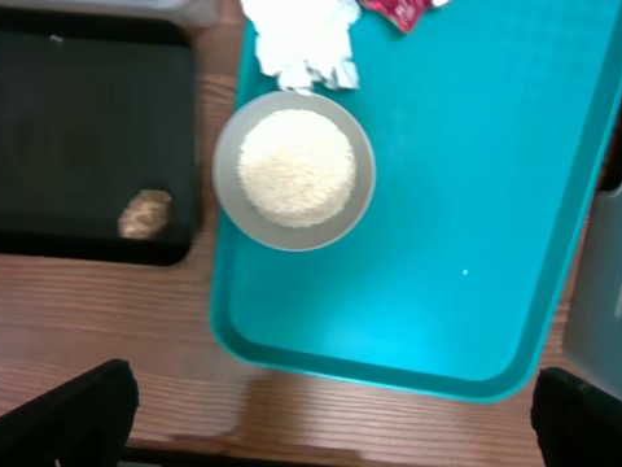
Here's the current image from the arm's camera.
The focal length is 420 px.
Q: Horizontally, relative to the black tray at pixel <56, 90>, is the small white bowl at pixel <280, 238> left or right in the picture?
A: right
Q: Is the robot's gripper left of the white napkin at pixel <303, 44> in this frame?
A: nope
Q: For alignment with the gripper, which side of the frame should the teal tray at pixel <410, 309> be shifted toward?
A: left
